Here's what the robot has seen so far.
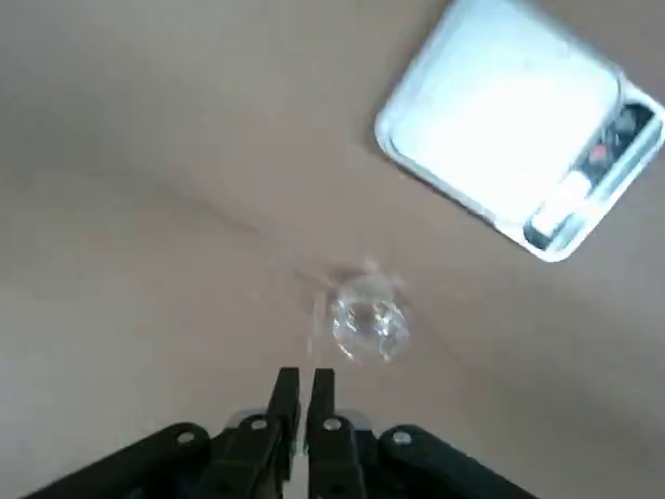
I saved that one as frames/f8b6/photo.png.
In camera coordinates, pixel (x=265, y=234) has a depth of 39.3 centimeters.
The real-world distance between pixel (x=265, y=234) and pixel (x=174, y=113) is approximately 13.2 centimeters.
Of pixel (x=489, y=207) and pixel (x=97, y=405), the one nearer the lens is pixel (x=489, y=207).
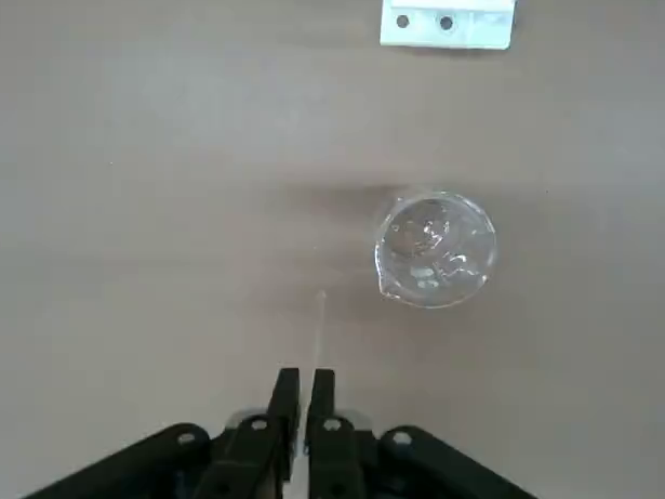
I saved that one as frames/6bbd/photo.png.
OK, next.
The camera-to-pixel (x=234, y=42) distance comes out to 33.7 centimeters.
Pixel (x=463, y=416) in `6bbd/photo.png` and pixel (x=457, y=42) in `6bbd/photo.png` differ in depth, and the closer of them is pixel (x=457, y=42) in `6bbd/photo.png`.
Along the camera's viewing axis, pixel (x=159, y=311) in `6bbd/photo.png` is 39.3 centimeters out.
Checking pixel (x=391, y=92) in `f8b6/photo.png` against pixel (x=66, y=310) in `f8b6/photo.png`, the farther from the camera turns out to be pixel (x=66, y=310) in `f8b6/photo.png`.
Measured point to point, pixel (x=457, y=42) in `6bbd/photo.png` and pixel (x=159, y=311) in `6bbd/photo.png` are 34.7 centimeters apart.
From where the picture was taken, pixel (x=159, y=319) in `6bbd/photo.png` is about 39.5 centimeters away.
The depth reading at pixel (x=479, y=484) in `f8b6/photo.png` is 8.5 centimeters.
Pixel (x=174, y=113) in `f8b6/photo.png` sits 36.7 centimeters from the camera.
